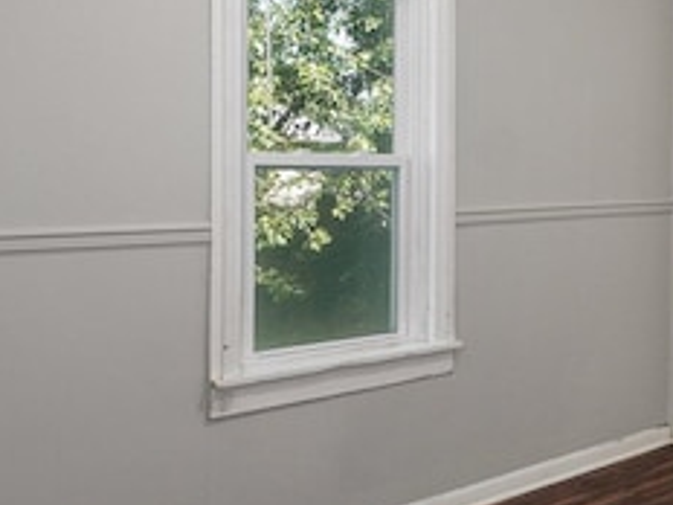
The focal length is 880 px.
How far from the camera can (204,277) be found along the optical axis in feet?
8.91

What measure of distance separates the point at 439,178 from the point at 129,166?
3.69 ft

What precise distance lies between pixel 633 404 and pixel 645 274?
588 mm

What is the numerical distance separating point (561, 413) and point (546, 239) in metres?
0.73

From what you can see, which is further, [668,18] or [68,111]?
[668,18]

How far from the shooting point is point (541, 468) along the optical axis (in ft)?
11.5

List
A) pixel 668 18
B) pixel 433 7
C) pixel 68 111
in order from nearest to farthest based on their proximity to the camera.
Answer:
pixel 68 111 < pixel 433 7 < pixel 668 18

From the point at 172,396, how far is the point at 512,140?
5.26 ft

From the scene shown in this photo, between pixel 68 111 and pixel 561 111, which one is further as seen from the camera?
pixel 561 111

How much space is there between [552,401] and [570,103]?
1235mm

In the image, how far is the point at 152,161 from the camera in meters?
2.62

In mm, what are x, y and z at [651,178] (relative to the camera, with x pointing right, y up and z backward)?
(1442, 337, -3862)

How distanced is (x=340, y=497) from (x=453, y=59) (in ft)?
5.22

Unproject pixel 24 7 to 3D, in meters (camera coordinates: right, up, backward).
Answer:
(-0.81, 0.65, -2.42)

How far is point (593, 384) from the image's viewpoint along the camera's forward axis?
3.69 m

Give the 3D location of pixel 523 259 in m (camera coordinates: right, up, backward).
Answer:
(0.76, -0.03, -3.44)

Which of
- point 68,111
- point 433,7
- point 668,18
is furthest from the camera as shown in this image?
point 668,18

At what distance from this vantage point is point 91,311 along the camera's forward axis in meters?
2.55

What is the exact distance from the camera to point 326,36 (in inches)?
118

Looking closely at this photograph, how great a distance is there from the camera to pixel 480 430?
3.34m

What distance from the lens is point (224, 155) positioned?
8.90ft

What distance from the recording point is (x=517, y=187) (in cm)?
340

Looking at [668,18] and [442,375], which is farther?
[668,18]
